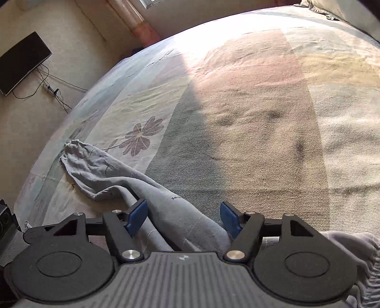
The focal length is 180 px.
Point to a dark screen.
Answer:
(21, 61)

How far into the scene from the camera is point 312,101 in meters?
0.187

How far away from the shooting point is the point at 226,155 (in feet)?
0.687

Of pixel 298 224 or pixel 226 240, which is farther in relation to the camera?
pixel 226 240

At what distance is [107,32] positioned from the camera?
73.53 inches

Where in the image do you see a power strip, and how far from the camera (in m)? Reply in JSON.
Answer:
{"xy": [49, 88], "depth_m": 1.385}

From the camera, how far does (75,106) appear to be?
1096mm

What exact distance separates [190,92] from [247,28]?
45.4 cm

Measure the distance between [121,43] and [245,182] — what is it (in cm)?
283.6

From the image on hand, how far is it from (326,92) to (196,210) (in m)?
0.246

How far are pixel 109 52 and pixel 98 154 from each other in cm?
246.4

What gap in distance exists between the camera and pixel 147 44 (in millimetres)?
1987

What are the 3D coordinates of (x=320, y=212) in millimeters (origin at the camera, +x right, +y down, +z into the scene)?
(121, 44, 118)

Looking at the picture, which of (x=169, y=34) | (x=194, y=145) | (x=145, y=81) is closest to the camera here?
(x=194, y=145)

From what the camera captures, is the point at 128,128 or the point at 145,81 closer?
the point at 128,128

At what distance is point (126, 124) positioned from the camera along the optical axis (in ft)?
1.333

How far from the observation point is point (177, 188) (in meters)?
0.213

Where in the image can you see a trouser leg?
(107, 175)

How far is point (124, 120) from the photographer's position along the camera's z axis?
430 mm

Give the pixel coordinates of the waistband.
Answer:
(365, 256)

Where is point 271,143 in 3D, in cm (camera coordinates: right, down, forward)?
(10.1, -2.2, 18.7)
